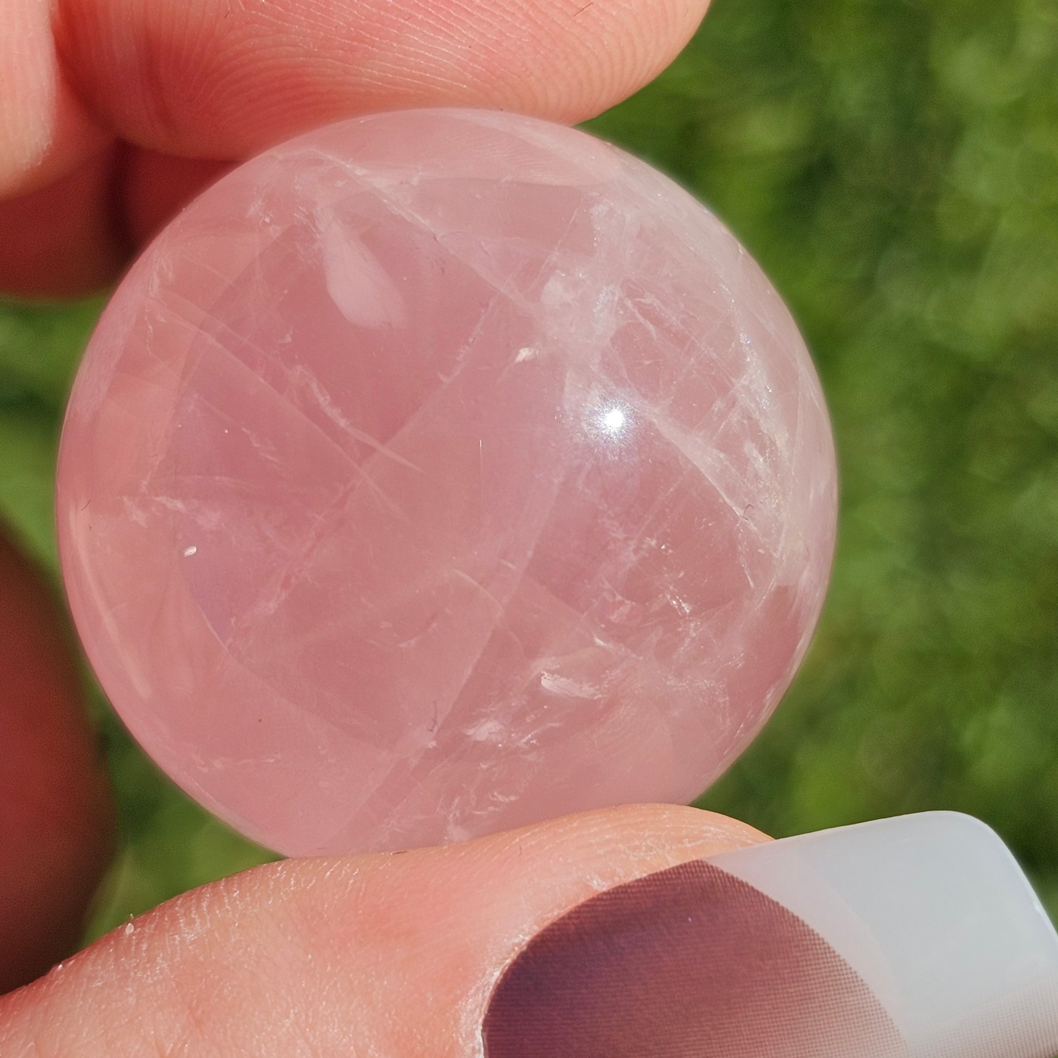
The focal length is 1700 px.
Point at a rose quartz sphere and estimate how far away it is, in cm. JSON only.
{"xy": [445, 486], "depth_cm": 6.3}
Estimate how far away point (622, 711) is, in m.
0.07
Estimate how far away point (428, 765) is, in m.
0.07
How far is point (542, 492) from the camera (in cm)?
6.3
